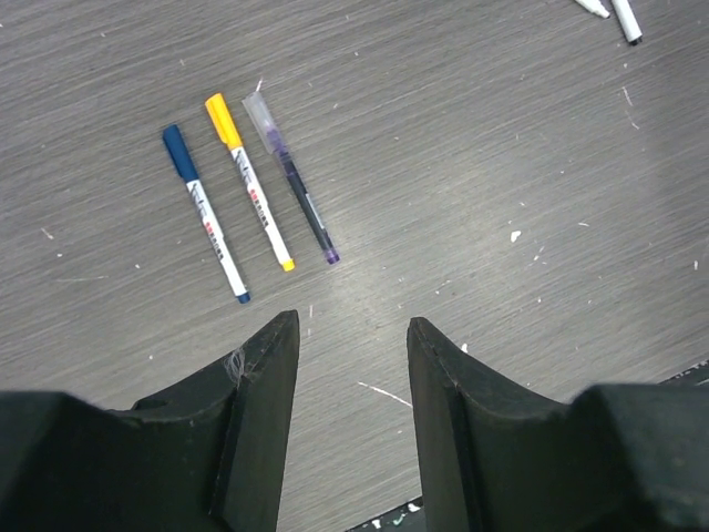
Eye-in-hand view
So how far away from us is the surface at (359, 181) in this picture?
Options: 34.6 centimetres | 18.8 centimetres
34.6 centimetres
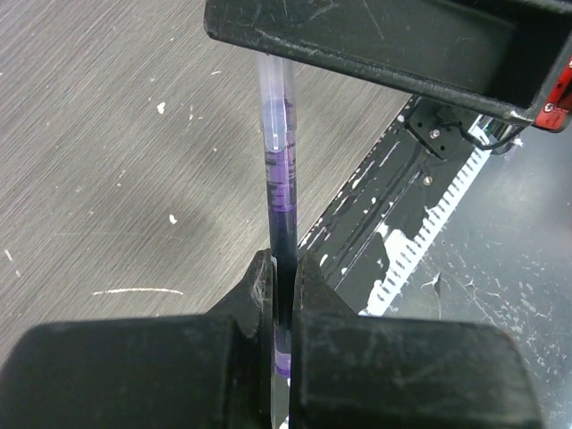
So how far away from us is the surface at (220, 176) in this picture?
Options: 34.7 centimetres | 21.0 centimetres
34.7 centimetres
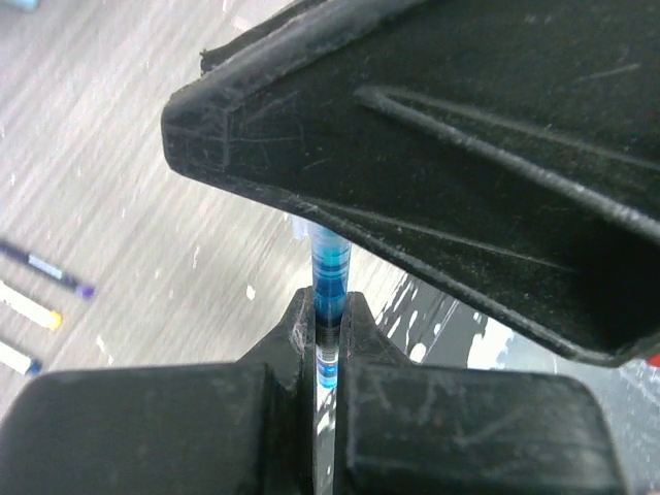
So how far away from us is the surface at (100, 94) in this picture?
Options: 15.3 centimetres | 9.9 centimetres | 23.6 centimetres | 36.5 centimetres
36.5 centimetres
